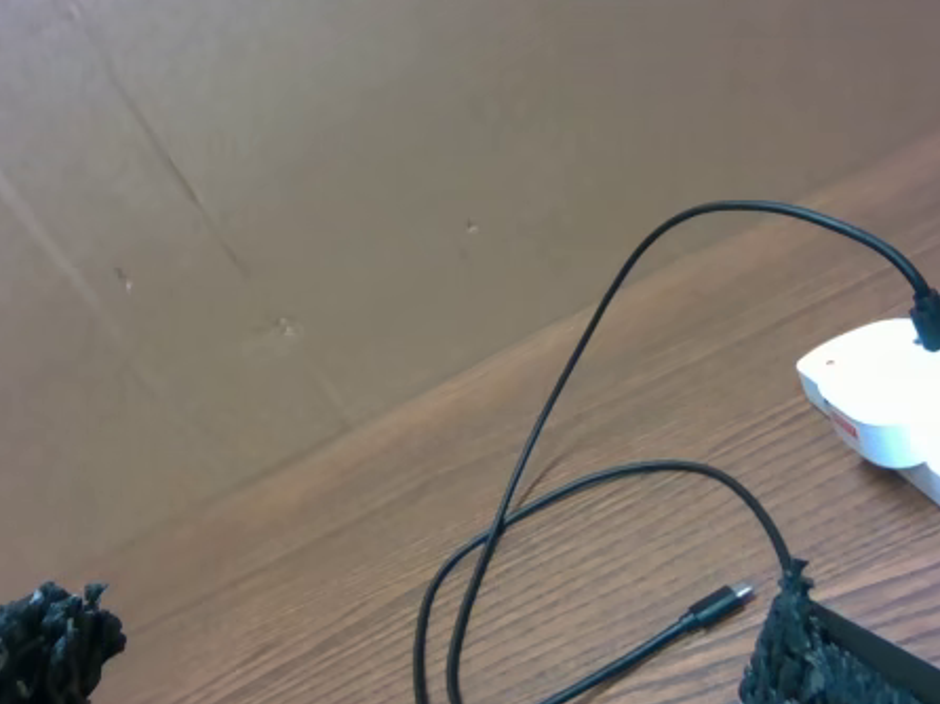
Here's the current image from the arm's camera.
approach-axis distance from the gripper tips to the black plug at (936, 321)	7.2 in
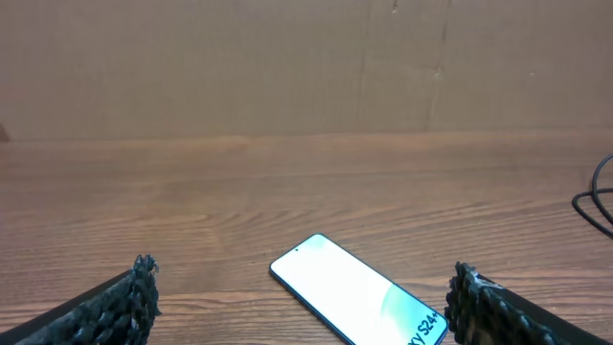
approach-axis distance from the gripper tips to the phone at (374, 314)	4.5 in
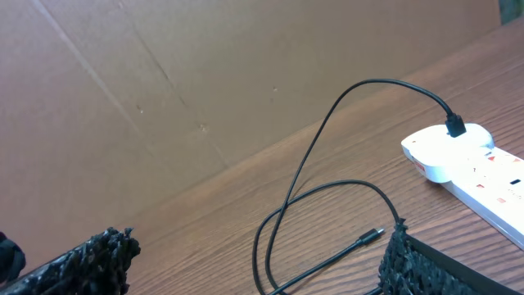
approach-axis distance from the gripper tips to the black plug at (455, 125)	7.2 in
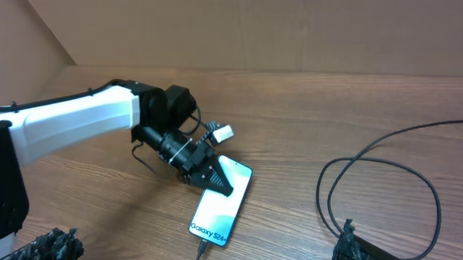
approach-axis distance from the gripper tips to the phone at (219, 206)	13.0 in
